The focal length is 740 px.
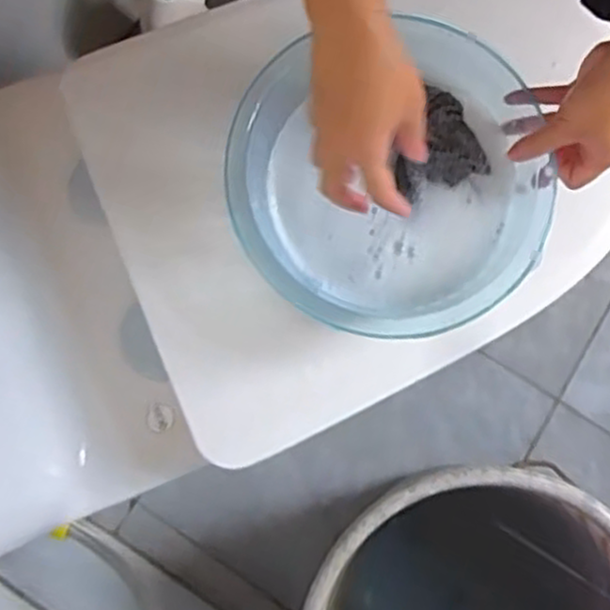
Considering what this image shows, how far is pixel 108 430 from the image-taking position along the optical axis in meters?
0.65

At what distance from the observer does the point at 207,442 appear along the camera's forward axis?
0.59m

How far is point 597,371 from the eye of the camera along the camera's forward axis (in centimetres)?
101.3

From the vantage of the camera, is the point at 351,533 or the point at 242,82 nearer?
the point at 242,82

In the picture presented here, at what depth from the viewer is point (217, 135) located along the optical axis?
60.8 centimetres

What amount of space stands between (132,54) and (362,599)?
652mm

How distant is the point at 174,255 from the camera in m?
0.59

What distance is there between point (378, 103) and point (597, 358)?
2.383 feet

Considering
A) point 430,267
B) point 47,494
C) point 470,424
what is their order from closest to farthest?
point 430,267
point 47,494
point 470,424

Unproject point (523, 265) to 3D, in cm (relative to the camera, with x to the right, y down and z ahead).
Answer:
(15.4, -2.9, 50.9)

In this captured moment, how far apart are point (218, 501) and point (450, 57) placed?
67.5 centimetres

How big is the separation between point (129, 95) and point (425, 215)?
26.6cm

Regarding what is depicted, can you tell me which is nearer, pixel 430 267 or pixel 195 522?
pixel 430 267

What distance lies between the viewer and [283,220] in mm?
577

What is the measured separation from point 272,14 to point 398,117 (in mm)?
241

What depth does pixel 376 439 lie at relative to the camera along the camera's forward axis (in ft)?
3.36

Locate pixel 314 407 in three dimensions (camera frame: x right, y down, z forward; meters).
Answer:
(0.010, 0.074, 0.602)

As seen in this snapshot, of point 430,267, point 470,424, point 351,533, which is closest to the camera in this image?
point 430,267

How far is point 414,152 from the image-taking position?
1.552ft

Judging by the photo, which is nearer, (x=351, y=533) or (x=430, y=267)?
(x=430, y=267)

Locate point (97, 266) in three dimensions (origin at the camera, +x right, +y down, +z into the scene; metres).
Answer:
(-0.174, -0.038, 0.667)

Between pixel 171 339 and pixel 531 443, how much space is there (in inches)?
24.34

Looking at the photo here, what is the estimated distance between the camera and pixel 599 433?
3.314ft
